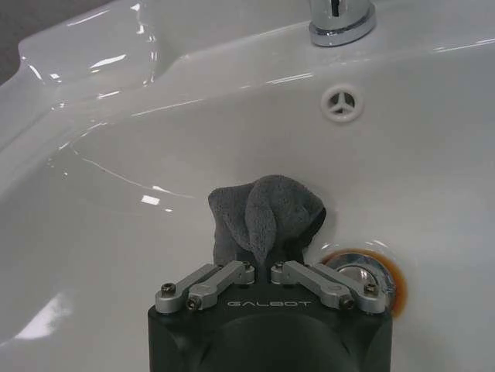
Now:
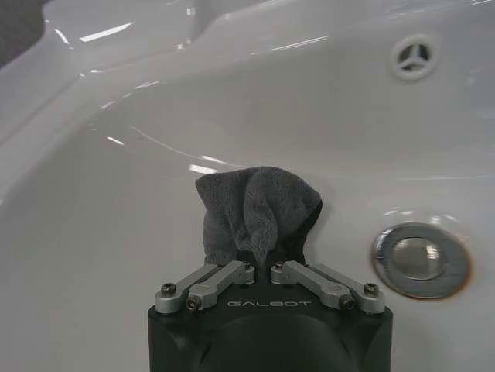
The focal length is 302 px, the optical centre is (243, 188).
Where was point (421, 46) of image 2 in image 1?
[347, 94]
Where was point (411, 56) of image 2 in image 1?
[340, 102]
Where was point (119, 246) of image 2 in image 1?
[82, 274]
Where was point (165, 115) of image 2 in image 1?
[127, 150]
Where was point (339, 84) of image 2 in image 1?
[281, 124]
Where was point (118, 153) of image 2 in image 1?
[83, 185]
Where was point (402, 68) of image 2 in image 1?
[332, 112]
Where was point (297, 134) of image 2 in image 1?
[248, 168]
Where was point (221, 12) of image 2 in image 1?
[182, 54]
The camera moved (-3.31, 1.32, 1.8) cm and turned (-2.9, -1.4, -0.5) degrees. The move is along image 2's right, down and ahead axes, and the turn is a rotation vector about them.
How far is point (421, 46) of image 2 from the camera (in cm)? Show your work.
In image 1: (347, 94)
Lens distortion: small
Without the rotation = (347, 94) rotated by (2.9, 1.4, 0.5) degrees = (358, 77)
Shift in x = 358 − 421 = -63 px
Pixels from centre = 358 − 243 = 115 px
Depth = (focal length × move right − pixels from centre × move ahead) / shift = (302 × (-3.31) − 115 × 1.8) / (-63) = (-999.62 − 207) / (-63) = -1206.62 / (-63) = 19.2 cm
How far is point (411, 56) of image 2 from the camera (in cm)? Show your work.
In image 1: (340, 102)
Lens distortion: small
Without the rotation = (340, 102) rotated by (2.9, 1.4, 0.5) degrees = (351, 85)
Shift in x = 351 − 411 = -60 px
Pixels from centre = 351 − 243 = 108 px
Depth = (focal length × move right − pixels from centre × move ahead) / shift = (302 × (-3.31) − 108 × 1.8) / (-60) = (-999.62 − 194.4) / (-60) = -1194.02 / (-60) = 19.9 cm
